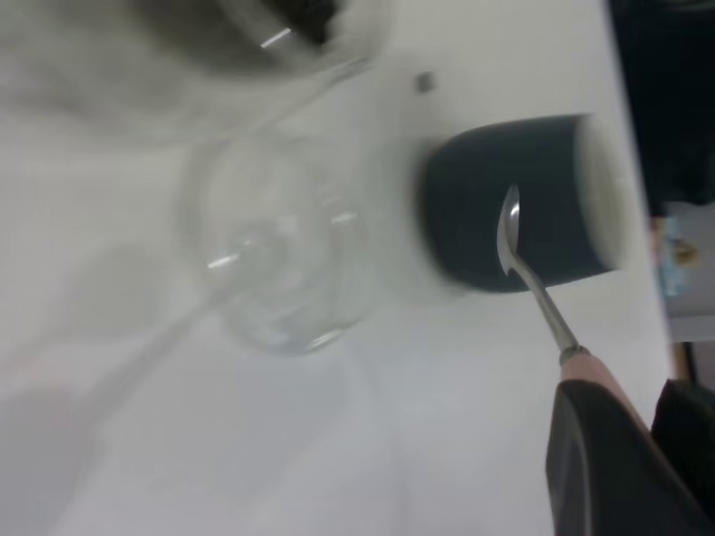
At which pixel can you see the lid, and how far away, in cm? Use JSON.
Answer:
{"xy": [278, 252], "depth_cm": 27.7}

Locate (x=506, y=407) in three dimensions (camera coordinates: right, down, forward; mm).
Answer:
(92, 85, 446)

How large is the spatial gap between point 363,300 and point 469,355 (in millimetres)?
113

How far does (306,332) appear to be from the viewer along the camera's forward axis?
0.939 ft

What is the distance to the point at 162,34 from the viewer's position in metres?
0.18

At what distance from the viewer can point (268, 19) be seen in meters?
0.17

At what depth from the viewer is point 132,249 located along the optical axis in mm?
220

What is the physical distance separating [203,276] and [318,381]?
0.245 ft

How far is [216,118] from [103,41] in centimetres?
5.0

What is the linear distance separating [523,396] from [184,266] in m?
0.30

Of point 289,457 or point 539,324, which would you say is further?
point 539,324

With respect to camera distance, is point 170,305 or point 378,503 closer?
point 170,305

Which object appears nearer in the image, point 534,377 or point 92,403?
point 92,403

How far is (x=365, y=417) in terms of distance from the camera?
0.32 meters

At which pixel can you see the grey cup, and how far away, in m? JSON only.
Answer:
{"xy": [535, 200], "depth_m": 0.330}

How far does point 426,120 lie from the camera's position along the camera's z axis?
0.40 metres

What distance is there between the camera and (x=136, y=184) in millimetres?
224

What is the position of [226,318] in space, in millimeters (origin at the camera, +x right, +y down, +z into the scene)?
(-51, 16, 249)

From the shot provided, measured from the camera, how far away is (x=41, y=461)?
18.7cm

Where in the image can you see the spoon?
(525, 269)
